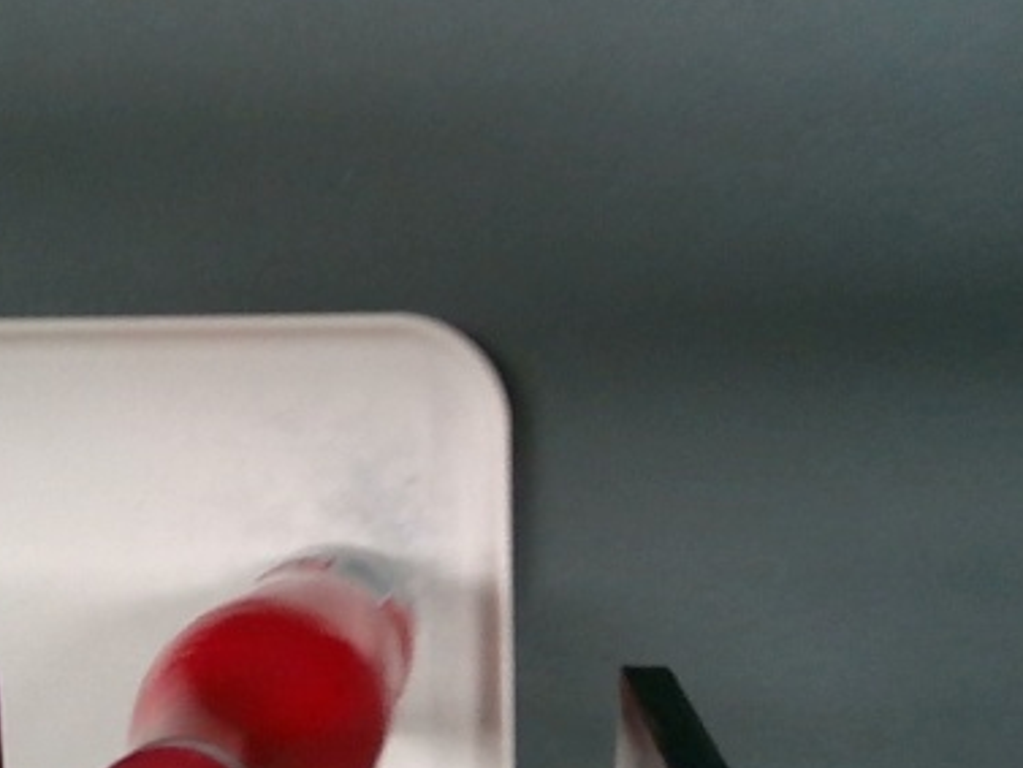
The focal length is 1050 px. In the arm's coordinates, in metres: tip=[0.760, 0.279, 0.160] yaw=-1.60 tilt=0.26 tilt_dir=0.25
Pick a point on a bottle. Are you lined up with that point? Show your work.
Bottle: at (261, 709)
Spot straight below the gripper: (342, 617)
Error right in the picture ≈ -0.012 m
Error up in the picture ≈ -0.011 m
Picture right, in the arm's axes = (cos(yaw), sin(yaw)) = (cos(-1.60), sin(-1.60)) = (-0.029, -1.000)
Picture up, in the arm's axes = (-sin(yaw), cos(yaw)) = (1.000, -0.029)
Move = error right * picture right + error up * picture up = -0.012 * (-0.029, -1.000) + (-0.011) * (1.000, -0.029) = (-0.011, 0.012) m
New position = tip + move = (0.760, 0.279) + (-0.011, 0.012) = (0.749, 0.291) m
Length of the move = sqrt((-0.011)^2 + 0.012^2) = 0.016 m
Lined up (within 0.02 m)? 0.016 < 0.02, so yes
